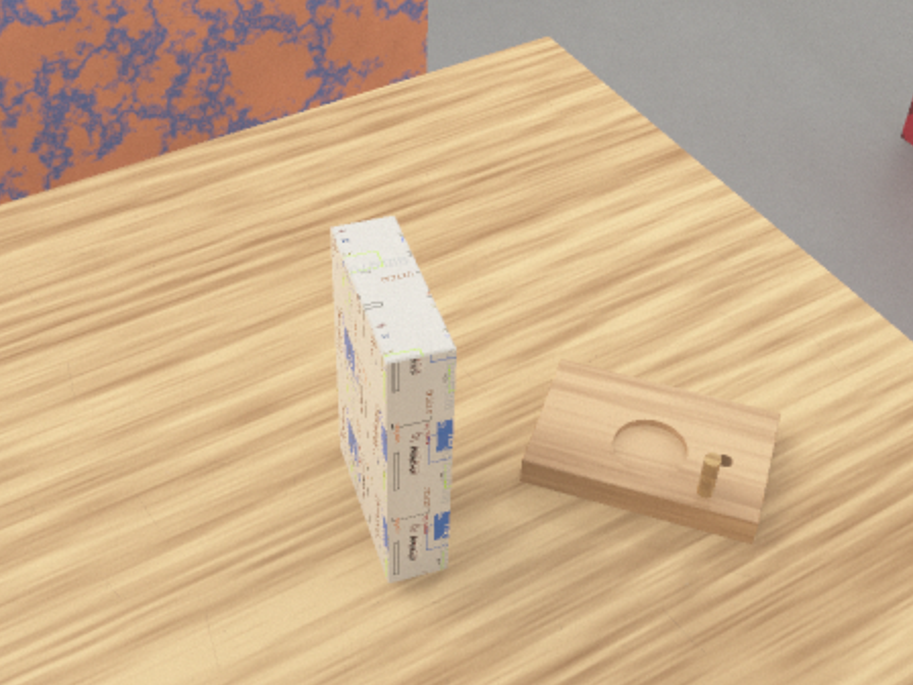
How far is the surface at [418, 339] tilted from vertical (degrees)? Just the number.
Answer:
90
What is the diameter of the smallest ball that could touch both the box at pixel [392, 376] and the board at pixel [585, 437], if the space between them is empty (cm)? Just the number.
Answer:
4.7
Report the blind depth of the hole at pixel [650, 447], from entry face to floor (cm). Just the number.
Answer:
0.4
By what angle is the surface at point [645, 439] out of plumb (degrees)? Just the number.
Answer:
90
